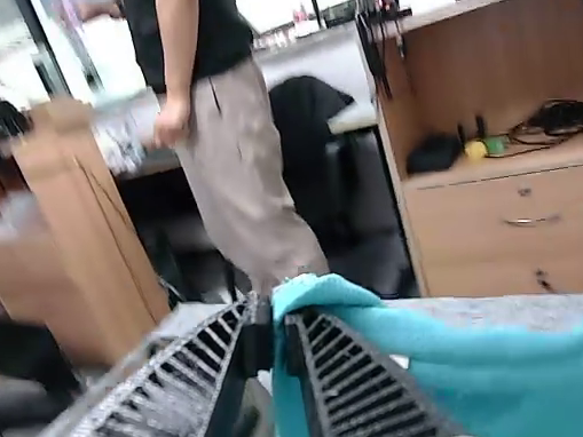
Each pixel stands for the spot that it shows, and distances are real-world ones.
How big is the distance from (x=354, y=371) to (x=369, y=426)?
14 mm

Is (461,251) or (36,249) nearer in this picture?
(461,251)

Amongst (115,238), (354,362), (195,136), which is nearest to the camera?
(354,362)

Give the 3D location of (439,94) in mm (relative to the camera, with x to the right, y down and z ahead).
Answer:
(281, -236, 991)

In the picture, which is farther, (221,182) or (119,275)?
(119,275)

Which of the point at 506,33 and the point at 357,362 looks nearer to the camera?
the point at 357,362

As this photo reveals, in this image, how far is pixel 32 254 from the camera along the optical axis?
1.376 metres

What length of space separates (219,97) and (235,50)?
0.078 metres

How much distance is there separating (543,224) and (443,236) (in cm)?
16.6

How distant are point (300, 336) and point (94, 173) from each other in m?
1.283

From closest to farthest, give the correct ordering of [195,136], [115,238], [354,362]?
1. [354,362]
2. [195,136]
3. [115,238]

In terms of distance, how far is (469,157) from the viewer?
97.2cm

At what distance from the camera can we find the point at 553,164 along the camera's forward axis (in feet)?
2.730

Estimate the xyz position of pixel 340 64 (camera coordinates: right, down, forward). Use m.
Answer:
(0.118, -0.368, 1.247)

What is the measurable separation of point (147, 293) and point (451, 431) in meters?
1.415

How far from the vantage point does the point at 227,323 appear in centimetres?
11.7

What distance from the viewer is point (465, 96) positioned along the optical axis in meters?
0.975

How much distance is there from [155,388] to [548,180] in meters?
0.885

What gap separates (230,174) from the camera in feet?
2.849

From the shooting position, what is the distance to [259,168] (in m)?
0.865

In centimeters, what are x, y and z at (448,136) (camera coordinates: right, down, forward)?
(30.6, -16.0, 101.7)

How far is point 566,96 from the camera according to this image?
2.974 feet

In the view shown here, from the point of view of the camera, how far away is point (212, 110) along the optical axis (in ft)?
2.726
